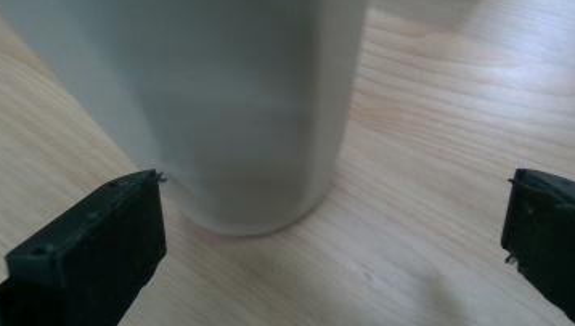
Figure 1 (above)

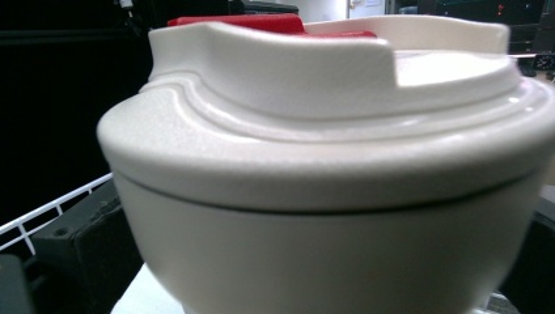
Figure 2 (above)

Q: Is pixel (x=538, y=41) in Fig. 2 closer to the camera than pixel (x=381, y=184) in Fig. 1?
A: nope
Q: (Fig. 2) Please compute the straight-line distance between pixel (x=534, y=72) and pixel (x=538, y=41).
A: 17.0 cm
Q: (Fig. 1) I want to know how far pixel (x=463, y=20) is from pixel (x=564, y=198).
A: 16.4 cm
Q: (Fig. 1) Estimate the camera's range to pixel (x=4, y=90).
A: 19.8 cm
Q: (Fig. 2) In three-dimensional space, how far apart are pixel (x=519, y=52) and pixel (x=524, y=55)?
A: 2.6 cm
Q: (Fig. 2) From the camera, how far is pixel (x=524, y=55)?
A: 139.0 cm
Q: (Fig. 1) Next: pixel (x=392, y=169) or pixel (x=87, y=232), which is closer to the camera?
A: pixel (x=87, y=232)
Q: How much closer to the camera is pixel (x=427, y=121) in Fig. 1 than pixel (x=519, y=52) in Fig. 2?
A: 124.4 cm
